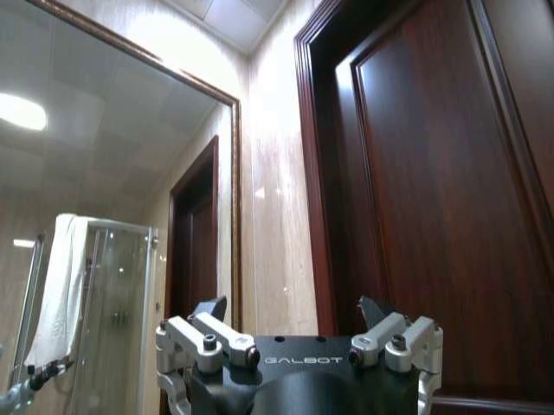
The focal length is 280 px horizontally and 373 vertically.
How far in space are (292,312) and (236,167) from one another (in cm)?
58.0

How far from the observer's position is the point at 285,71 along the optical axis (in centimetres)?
128.2

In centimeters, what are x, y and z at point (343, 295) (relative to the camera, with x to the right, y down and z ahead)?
(20.9, 21.1, 93.9)

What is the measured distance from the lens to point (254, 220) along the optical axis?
129.2 centimetres

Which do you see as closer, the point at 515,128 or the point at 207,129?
the point at 515,128

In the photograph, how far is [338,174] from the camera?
1.081 m

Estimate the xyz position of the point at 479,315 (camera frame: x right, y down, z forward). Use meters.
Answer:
(0.482, 0.190, 0.677)

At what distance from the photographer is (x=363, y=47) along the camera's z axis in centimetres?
107.6

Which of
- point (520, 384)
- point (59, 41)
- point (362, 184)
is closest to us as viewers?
point (520, 384)

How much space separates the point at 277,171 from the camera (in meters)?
1.210

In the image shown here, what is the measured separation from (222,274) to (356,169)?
0.725 meters

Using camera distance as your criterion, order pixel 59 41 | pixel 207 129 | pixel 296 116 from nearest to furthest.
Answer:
1. pixel 59 41
2. pixel 296 116
3. pixel 207 129

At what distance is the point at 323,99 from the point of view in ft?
3.785

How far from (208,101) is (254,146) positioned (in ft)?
0.878

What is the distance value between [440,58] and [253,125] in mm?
842

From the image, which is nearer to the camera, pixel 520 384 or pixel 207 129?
pixel 520 384

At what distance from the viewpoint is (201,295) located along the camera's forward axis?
1.459m

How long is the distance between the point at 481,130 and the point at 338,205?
0.459 metres

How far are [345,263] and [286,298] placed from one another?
0.789 feet

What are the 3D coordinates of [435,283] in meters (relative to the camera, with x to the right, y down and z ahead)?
(0.422, 0.148, 0.764)

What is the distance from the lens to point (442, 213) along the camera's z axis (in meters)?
0.777

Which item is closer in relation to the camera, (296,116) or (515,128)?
(515,128)

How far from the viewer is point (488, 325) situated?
66.0cm
